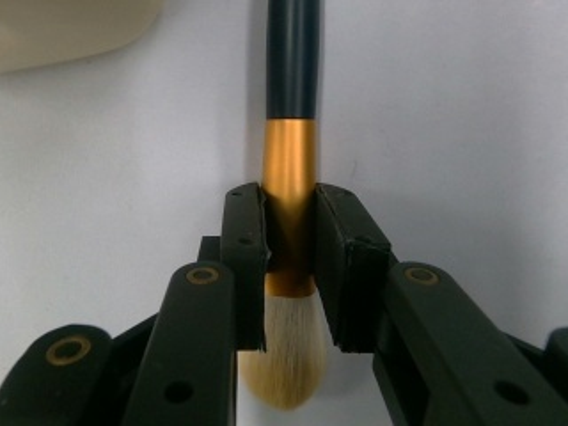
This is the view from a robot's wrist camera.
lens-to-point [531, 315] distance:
12.0 cm
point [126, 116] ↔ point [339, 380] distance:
10.3 cm
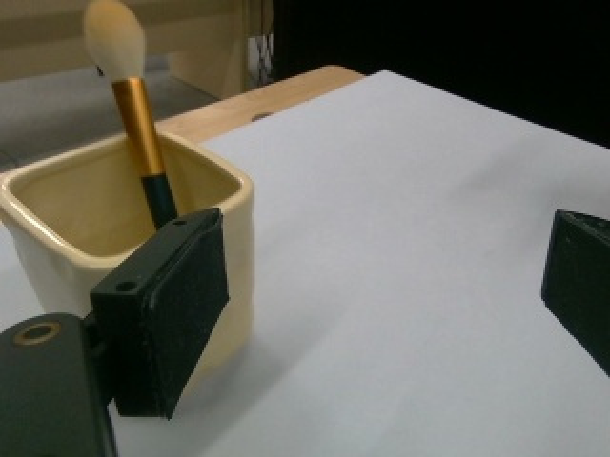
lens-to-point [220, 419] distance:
22.1 cm
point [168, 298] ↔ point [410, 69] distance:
123.8 cm
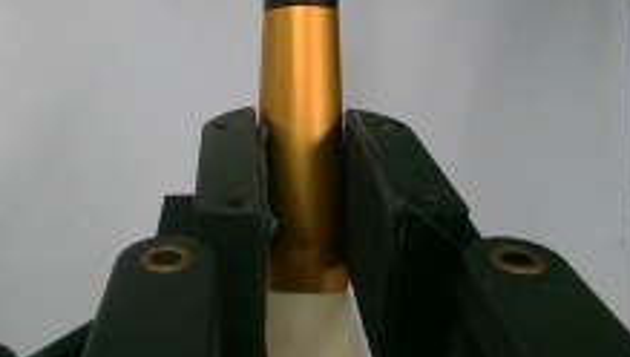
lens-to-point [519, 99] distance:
26.0 cm
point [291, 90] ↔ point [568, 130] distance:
19.8 cm
